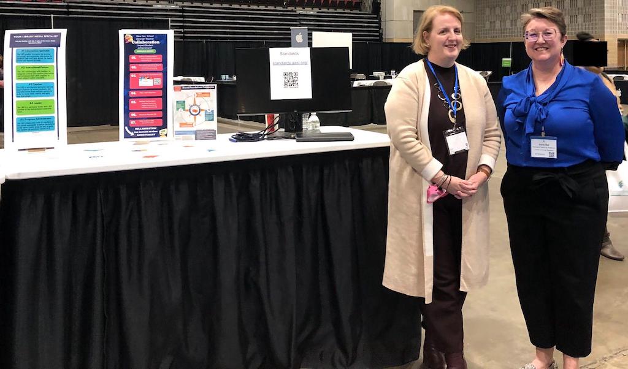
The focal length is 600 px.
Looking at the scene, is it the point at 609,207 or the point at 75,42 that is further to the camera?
the point at 75,42

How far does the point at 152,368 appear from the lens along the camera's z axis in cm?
206

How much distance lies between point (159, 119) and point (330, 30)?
46.2 feet

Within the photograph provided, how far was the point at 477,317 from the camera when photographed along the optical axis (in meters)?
2.91

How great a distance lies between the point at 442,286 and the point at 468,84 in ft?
2.31

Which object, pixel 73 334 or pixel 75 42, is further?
pixel 75 42

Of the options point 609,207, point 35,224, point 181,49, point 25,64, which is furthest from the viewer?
point 181,49

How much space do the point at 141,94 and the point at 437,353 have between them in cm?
156

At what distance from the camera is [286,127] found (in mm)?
2633

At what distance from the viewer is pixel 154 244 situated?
2.00m

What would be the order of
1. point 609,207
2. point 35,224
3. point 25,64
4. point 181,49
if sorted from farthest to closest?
point 181,49
point 609,207
point 25,64
point 35,224

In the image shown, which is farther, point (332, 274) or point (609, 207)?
point (609, 207)

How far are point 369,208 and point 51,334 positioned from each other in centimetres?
120

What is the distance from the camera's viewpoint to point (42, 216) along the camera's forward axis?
1.83m

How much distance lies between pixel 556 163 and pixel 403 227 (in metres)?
0.54

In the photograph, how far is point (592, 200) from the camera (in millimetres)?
1955

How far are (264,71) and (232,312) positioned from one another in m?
1.03

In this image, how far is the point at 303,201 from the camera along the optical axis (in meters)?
2.25

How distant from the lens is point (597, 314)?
9.55 ft

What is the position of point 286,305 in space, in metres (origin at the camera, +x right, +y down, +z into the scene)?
(-0.10, 0.45, 2.25)

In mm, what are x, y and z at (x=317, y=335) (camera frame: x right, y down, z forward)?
(13, 588, 2342)

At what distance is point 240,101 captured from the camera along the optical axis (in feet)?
8.46

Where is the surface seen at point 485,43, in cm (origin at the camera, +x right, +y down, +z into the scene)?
(499, -411, 1752)
